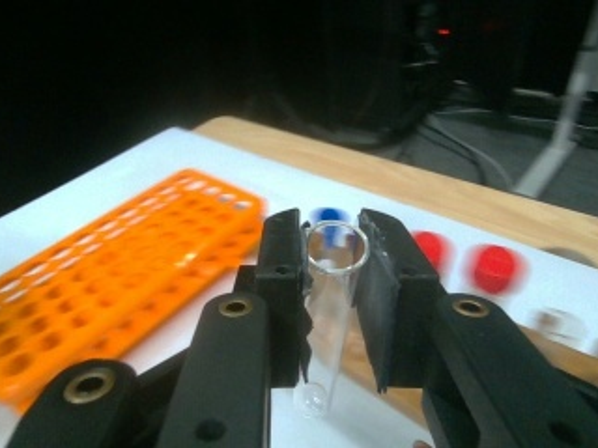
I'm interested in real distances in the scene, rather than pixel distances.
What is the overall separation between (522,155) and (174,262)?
64.06 inches

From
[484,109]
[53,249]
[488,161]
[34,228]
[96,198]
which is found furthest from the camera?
[484,109]

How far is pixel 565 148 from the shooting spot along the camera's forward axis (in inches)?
59.72

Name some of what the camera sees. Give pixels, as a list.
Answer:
- test tube (327, 316)

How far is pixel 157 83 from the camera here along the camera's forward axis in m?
1.319

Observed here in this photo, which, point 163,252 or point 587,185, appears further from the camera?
point 587,185

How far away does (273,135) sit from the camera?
2.027ft

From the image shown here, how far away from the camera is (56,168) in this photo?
3.483 feet

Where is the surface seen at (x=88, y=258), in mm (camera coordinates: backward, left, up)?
(-336, 177, -29)

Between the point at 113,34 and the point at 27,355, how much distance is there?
1127mm

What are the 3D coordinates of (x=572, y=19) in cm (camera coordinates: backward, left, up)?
(-172.4, -115.1, 86.1)

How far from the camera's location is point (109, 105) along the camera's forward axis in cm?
117.4

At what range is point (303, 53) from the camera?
1523 millimetres

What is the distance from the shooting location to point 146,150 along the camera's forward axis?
588 millimetres

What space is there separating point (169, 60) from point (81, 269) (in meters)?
1.203

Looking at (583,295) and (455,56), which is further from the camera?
(455,56)

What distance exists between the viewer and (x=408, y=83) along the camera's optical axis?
66.27 inches

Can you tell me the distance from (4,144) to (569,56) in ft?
7.047
